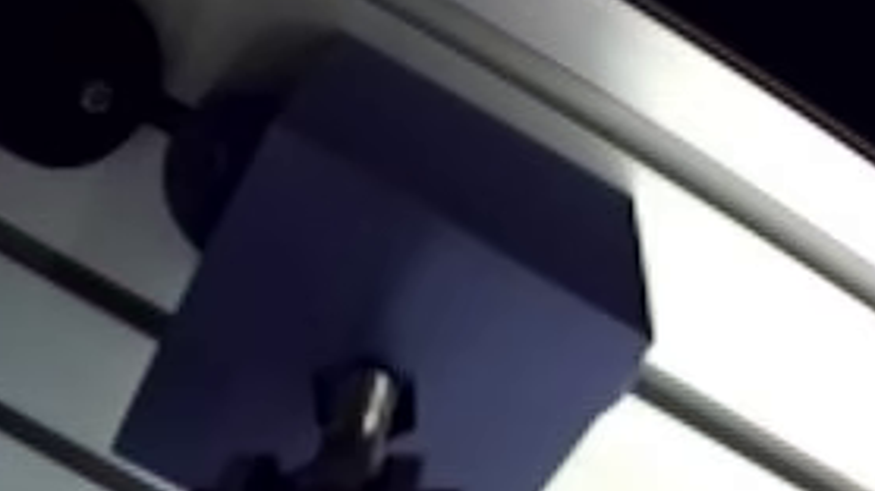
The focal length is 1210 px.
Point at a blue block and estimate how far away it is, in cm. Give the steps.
Pixel: (420, 247)
Edge pixels: (211, 233), (582, 432)
Size in the image = sqrt((582 - 211)^2 + (432 - 233)^2) = 421 px
Physical size ≈ 7.4 cm
Depth = focal length * physical size / size in the image = 1210 * 7.4 / 421 = 21.3 cm
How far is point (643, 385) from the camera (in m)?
0.297
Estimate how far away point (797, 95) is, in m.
0.258
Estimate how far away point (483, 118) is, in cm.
25.1
